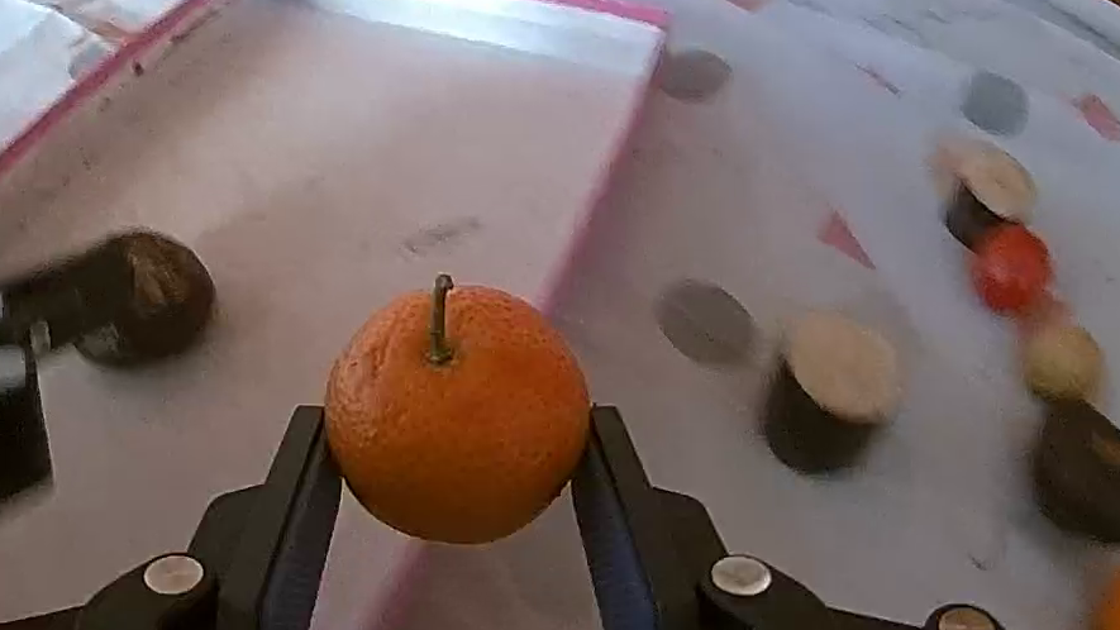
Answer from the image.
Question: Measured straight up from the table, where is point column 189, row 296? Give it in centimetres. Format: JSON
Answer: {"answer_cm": 2.2}

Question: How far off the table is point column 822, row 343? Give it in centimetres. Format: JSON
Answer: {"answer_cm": 2.1}

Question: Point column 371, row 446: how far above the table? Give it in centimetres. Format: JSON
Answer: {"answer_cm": 8.5}

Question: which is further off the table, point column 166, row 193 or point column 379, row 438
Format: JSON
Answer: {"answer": "point column 379, row 438"}

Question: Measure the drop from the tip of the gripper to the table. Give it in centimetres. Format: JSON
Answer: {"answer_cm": 5.9}

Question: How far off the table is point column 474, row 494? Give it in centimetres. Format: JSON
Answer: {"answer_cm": 8.3}

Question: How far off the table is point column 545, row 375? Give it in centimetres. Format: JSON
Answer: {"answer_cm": 8.8}

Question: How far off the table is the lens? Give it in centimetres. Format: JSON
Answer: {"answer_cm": 17.6}

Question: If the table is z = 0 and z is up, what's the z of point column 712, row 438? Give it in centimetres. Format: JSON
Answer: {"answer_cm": 0.0}

